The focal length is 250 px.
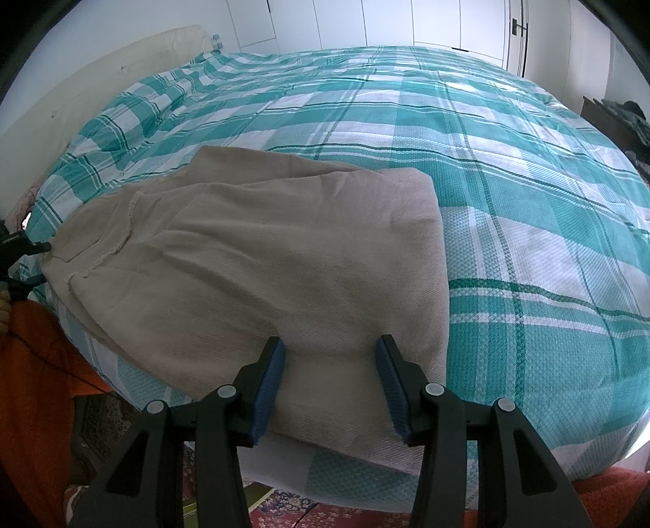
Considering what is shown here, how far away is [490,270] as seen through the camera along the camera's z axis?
136mm

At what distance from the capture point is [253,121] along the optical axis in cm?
36.9

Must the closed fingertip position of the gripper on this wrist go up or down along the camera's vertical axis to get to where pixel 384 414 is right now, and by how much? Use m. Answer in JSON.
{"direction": "down", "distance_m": 0.023}

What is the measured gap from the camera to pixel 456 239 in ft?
0.505

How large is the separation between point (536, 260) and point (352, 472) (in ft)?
0.592

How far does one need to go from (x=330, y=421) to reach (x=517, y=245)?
0.171m

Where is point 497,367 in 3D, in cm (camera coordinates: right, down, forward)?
(9.1, 4.8, 10.5)

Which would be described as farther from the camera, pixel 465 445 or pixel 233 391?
pixel 233 391

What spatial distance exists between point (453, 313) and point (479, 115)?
0.388m

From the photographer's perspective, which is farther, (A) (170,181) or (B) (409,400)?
(A) (170,181)

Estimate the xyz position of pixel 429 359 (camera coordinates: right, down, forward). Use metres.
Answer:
(0.047, 0.038, 0.104)

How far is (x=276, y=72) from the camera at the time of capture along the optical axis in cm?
73.4

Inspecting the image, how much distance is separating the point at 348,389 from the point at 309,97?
50.3 centimetres

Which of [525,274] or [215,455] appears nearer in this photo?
[215,455]

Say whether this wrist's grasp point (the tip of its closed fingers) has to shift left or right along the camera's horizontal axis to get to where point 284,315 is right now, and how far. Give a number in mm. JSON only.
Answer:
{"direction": "left", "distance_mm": 24}

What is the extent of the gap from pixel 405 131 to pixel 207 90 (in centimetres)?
95.5

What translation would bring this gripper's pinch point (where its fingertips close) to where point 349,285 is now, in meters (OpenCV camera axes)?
(0.010, -0.033, 0.003)

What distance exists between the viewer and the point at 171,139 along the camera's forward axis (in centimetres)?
44.1

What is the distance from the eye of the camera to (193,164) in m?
0.260

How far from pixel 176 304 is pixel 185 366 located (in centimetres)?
4.2

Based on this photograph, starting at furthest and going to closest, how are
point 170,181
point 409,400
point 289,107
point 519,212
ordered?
1. point 289,107
2. point 170,181
3. point 519,212
4. point 409,400

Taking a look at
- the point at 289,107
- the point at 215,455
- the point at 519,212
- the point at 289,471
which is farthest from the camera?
the point at 289,107

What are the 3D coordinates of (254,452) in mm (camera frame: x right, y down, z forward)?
(-38, 90, 101)

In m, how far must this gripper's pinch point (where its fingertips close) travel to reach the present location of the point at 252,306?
0.047

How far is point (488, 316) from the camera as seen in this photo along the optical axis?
0.121 m

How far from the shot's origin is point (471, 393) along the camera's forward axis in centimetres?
10.2

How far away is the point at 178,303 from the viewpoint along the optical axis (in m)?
0.135
